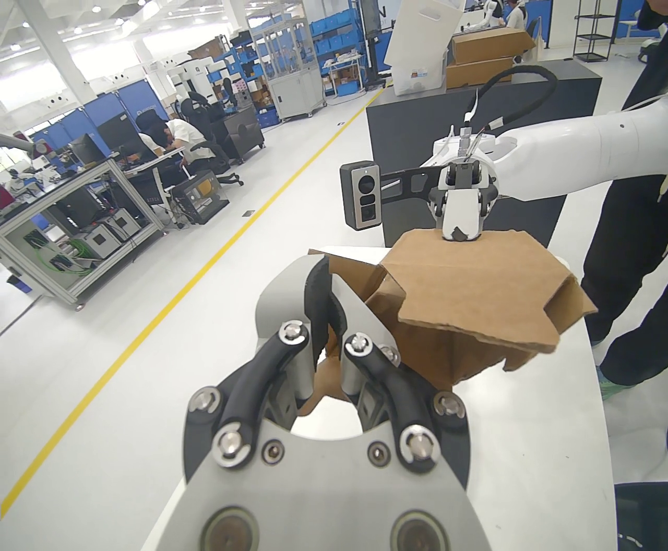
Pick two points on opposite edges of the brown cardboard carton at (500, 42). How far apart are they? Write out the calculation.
True size ≈ 23.3 cm
Opposite edges: (453, 49), (531, 38)
Size in pixels = √((531 − 453)² + (49 − 38)²) = 79 px
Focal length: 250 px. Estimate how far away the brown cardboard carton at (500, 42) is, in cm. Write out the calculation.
Depth = focal length × true size ÷ size in pixels = 250 × 23.3 ÷ 79 = 73.7 cm
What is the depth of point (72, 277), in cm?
216.4
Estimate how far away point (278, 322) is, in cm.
9.9
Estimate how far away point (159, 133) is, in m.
3.17
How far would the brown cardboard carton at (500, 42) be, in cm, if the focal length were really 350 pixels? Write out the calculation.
Depth = focal length × true size ÷ size in pixels = 350 × 23.3 ÷ 79 = 103.2 cm
